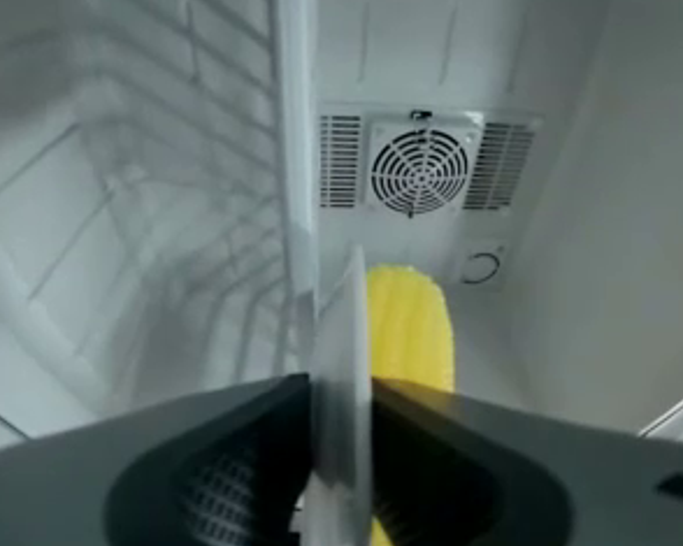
Query: What's the distance from my viewpoint to the round fan grille near column 421, row 170?
Result: roughly 0.261 m
Query: Report the depth value at the corn near column 405, row 333.
Result: roughly 0.141 m
Query: Work out how far point column 328, row 196 is from the camera's viewpoint.
Result: roughly 0.292 m
Query: What's the camera depth reading for point column 231, row 263?
Result: roughly 0.349 m
Query: Compared with point column 440, row 326, is point column 623, row 266 closer to the camera? Return a boolean.
Result: false
Query: depth of point column 182, row 240
Result: roughly 0.323 m
Query: Depth of point column 52, row 412 from the viewer?
Result: roughly 0.188 m
